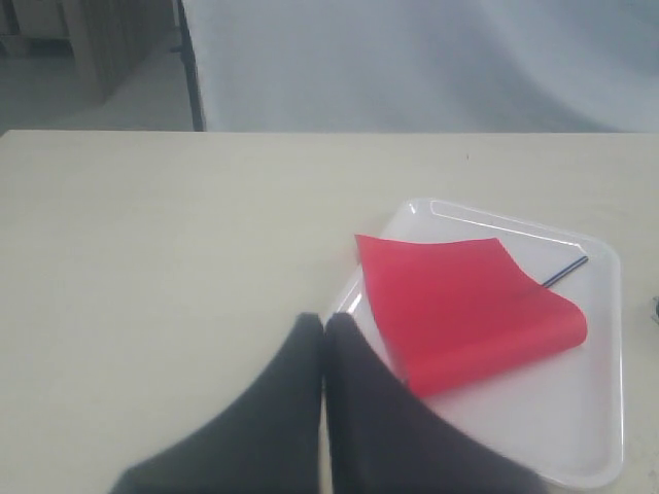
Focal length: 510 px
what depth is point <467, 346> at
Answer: 32.6 centimetres
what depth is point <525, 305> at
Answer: 37.0 centimetres
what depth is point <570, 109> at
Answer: 91.5 centimetres
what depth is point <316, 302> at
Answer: 40.1 centimetres
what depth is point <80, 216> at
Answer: 49.5 centimetres
